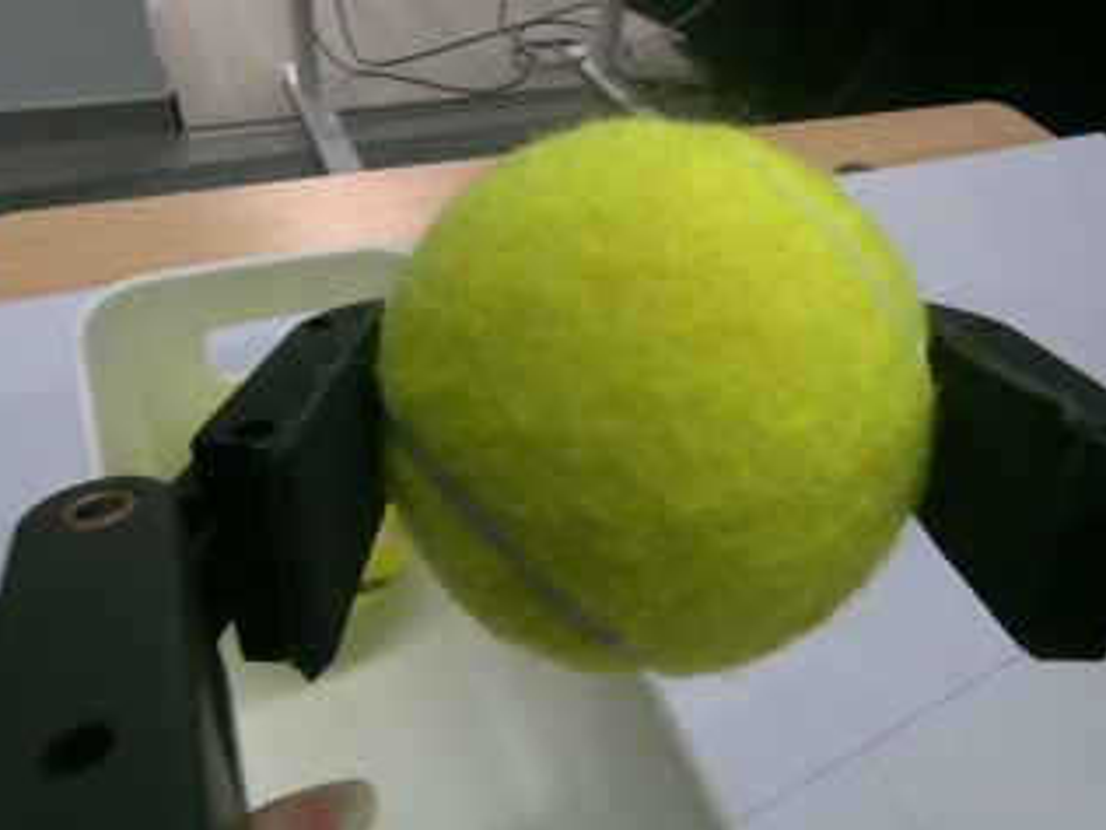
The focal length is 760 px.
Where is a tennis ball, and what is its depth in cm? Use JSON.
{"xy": [652, 372], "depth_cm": 7.7}
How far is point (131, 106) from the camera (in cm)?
156.2
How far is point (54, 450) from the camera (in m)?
0.28
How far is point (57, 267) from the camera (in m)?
0.37
